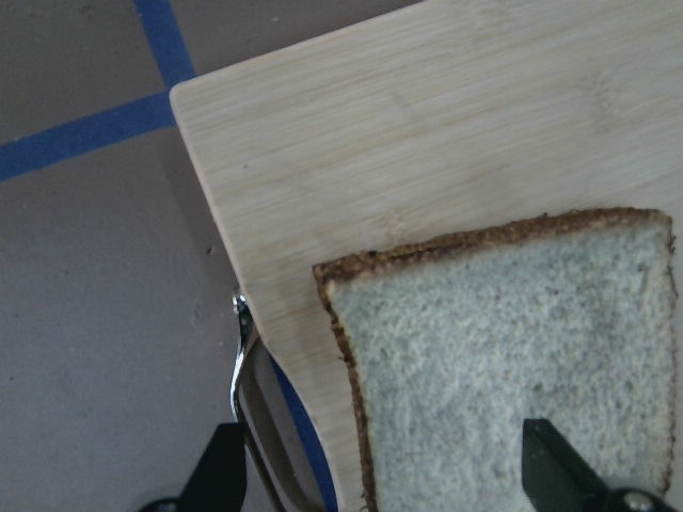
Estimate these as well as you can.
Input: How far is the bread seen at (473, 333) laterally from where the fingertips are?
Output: Right by 2.7 cm.
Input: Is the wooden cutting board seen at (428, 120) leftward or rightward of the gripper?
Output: Right.
